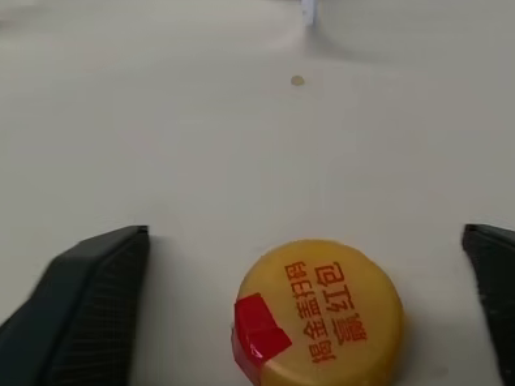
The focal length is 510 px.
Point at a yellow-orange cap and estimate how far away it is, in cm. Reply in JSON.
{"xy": [321, 327], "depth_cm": 8.7}
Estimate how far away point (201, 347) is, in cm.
9.7
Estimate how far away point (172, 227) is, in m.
0.112
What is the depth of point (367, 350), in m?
0.085
